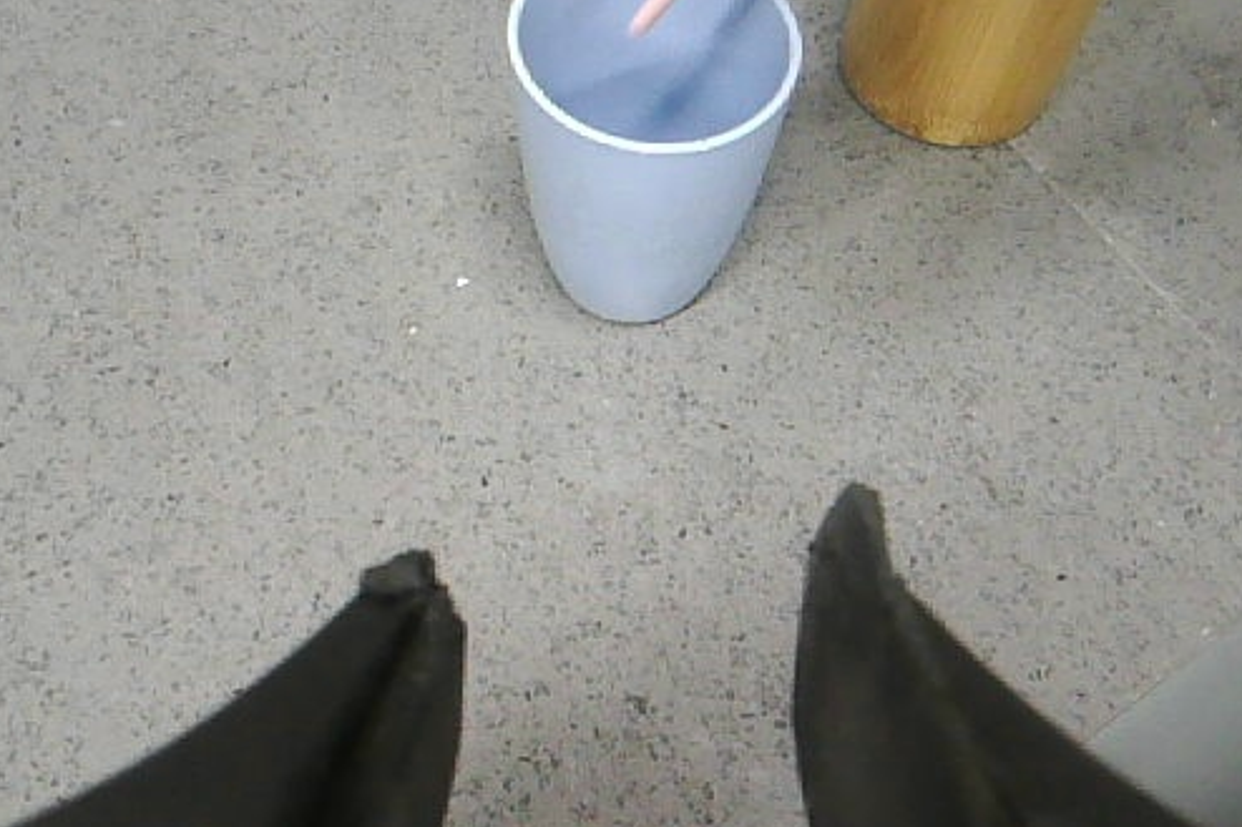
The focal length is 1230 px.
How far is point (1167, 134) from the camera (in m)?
0.469
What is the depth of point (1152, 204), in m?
0.452
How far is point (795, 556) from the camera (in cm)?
37.2
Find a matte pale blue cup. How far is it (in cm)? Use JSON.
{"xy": [639, 194], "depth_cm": 32.6}
